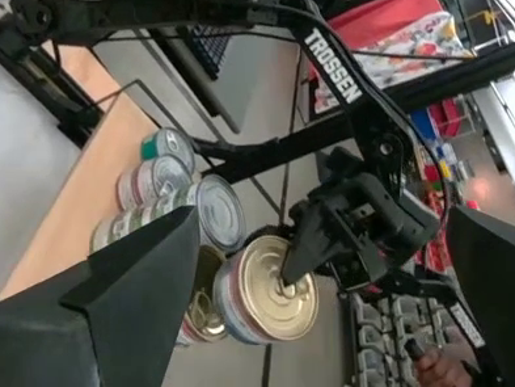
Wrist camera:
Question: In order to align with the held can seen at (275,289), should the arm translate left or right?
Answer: left

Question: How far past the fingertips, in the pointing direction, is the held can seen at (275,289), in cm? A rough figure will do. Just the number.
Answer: 21

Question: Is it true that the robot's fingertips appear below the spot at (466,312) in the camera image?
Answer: no

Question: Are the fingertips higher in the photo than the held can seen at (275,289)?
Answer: yes

